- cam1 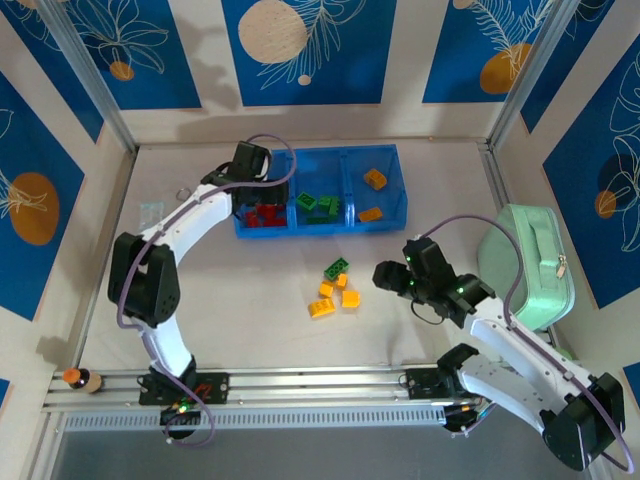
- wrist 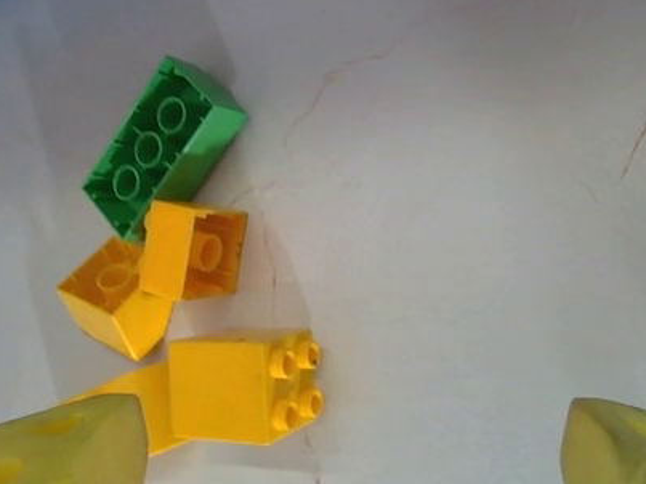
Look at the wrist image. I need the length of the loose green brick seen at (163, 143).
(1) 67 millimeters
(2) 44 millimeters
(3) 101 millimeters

(1) 67 millimeters

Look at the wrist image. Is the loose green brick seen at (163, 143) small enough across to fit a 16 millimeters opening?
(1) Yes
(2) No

(2) No

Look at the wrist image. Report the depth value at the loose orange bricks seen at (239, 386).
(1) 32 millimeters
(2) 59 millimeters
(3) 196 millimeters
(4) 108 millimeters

(3) 196 millimeters

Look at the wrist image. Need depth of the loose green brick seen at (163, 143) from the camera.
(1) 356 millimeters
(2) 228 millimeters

(2) 228 millimeters

